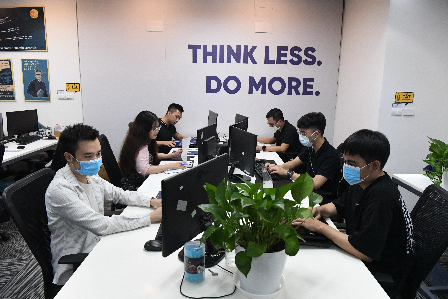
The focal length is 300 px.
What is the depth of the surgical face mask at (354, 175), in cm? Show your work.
Edge pixels: (343, 165), (372, 173)
Actual size: about 13.6 cm
Size in the image = sqrt((372 - 343)^2 + (173 - 165)^2) = 30 px
Distance from the camera = focal length * actual size / size in the image = 300 * 13.6 / 30 = 136.0 cm
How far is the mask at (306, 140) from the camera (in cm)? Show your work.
Edge pixels: (299, 137), (313, 143)
Actual size: about 11.3 cm
Size in the image = sqrt((313 - 299)^2 + (143 - 137)^2) = 15 px
Distance from the camera = focal length * actual size / size in the image = 300 * 11.3 / 15 = 226.0 cm
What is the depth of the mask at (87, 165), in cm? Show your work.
Edge pixels: (75, 169), (101, 163)
Actual size: about 13.4 cm
Size in the image = sqrt((101 - 75)^2 + (169 - 163)^2) = 27 px
Distance from the camera = focal length * actual size / size in the image = 300 * 13.4 / 27 = 148.9 cm
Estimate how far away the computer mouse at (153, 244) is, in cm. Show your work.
Edge pixels: (143, 245), (162, 245)
Actual size: about 8.6 cm
Size in the image = 162 - 143 = 19 px
Distance from the camera = focal length * actual size / size in the image = 300 * 8.6 / 19 = 135.8 cm
